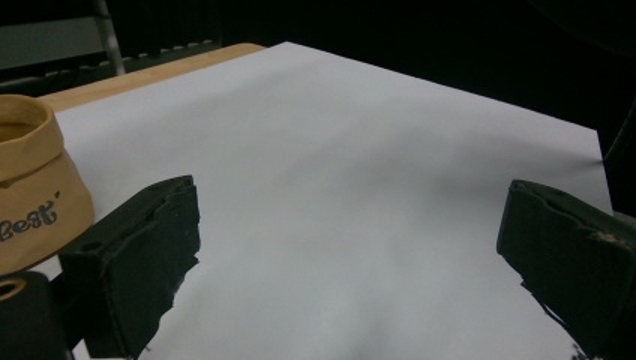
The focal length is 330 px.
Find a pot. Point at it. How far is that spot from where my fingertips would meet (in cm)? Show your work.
Where the fingertips would meet: pixel (345, 201), depth: about 11.4 cm
Pot: pixel (29, 186), depth: about 16.9 cm
Ahead = object depth - fingertip depth = 16.9 - 11.4 = 5.5 cm
Right of the fingertips: about -16.1 cm
Down from the fingertips: about -0.4 cm
Straight-line distance = sqrt(ahead^2 + right^2 + down^2) = sqrt(5.5^2 + (-16.1)^2 + (-0.4)^2) = 17.0 cm
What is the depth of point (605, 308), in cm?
6.3
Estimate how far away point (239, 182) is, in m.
0.271
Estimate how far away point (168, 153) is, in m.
0.293
